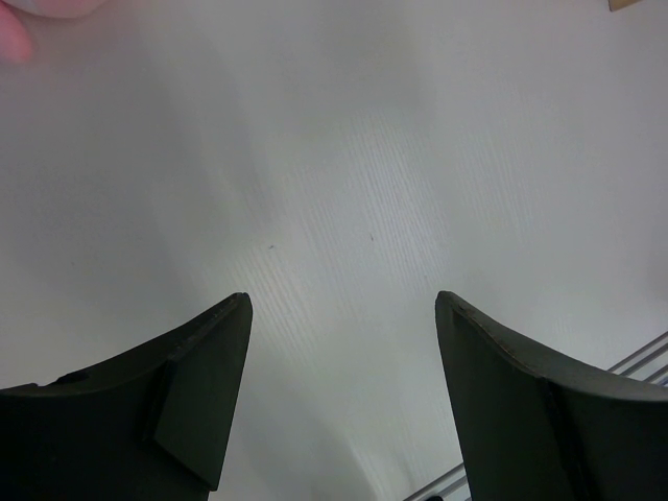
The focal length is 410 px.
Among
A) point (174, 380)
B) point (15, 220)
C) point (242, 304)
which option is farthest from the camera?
point (15, 220)

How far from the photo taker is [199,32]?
0.932 ft

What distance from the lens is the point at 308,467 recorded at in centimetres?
37.5

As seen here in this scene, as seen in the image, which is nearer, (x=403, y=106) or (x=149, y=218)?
(x=149, y=218)

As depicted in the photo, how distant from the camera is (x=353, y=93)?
326 mm

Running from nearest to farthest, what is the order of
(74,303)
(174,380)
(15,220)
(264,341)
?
1. (174,380)
2. (15,220)
3. (74,303)
4. (264,341)

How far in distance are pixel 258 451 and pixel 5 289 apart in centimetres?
23.1

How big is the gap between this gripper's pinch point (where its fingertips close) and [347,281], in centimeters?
20.5

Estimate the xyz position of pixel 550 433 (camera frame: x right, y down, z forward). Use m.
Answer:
(0.034, 0.030, 0.066)

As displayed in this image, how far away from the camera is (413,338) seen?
386 mm

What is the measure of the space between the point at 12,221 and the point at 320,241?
0.215 meters

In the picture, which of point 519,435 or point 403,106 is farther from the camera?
point 403,106

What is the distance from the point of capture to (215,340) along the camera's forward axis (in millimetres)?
109

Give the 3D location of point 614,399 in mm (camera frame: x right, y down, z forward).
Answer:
(34, 18, 50)

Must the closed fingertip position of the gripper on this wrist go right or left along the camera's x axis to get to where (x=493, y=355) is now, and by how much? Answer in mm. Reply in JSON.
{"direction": "right", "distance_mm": 33}

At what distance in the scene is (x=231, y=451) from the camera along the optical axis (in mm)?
348

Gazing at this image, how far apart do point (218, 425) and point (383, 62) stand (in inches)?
12.01

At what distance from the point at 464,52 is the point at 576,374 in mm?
345

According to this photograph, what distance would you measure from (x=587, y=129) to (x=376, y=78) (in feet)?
0.773

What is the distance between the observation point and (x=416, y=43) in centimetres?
33.6

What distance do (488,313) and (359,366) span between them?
14.4 centimetres

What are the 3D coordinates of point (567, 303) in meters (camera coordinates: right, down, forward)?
(0.249, 0.057, 0.442)

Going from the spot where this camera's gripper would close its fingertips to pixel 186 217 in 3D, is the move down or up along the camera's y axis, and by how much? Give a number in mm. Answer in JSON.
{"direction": "up", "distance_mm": 44}

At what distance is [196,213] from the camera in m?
0.305

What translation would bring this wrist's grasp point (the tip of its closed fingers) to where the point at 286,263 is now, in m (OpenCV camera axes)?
(-0.044, -0.009, 0.185)

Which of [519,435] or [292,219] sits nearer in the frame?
[519,435]

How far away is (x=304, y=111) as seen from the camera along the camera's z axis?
31.7cm
